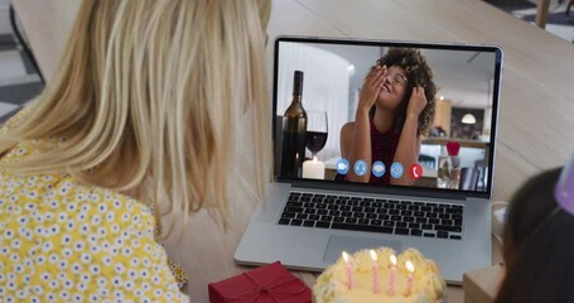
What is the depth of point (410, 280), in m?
0.690
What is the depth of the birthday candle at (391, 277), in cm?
69.3
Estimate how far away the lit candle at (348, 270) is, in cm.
69.2
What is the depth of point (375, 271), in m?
0.699
